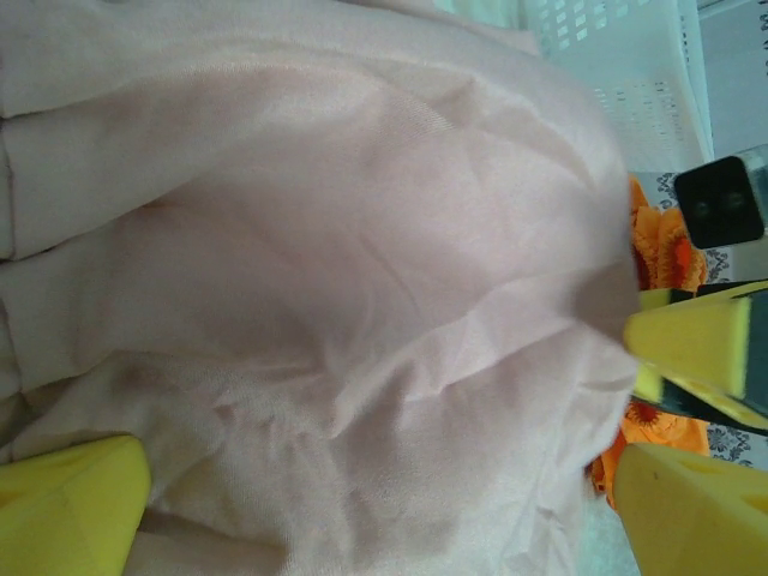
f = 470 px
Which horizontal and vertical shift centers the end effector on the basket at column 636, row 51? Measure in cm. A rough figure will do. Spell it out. Seventeen centimetres to the right, eight centimetres up
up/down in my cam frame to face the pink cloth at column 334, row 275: Up
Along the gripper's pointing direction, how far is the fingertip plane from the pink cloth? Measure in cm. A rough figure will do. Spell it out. Five centimetres
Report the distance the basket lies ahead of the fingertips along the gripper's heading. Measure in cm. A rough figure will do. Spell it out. Twenty-seven centimetres
